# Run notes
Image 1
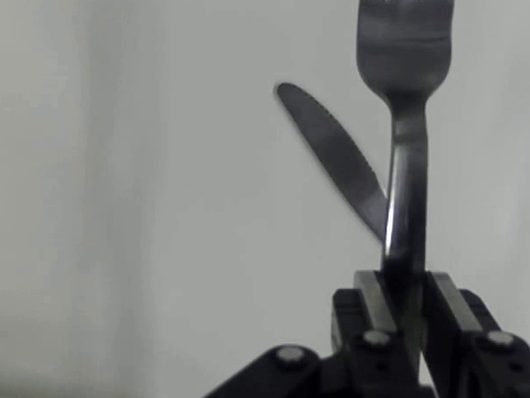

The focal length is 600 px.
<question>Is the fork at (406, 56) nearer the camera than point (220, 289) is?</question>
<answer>Yes</answer>
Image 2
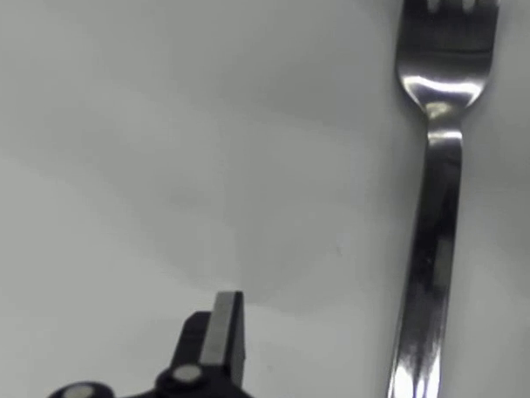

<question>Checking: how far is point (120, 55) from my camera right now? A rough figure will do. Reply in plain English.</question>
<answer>The camera is 16 centimeters from point (120, 55).</answer>
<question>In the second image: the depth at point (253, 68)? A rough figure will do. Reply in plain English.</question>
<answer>Close to 16 centimeters.</answer>
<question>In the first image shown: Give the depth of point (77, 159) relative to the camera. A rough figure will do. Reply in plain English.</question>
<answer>I'd say 25 centimeters.</answer>
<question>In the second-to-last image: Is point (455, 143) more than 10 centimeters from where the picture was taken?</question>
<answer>Yes</answer>
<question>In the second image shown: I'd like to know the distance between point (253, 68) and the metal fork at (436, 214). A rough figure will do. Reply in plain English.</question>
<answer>Just about 6 centimeters.</answer>
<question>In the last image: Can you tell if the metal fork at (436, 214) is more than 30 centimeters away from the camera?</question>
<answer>No</answer>
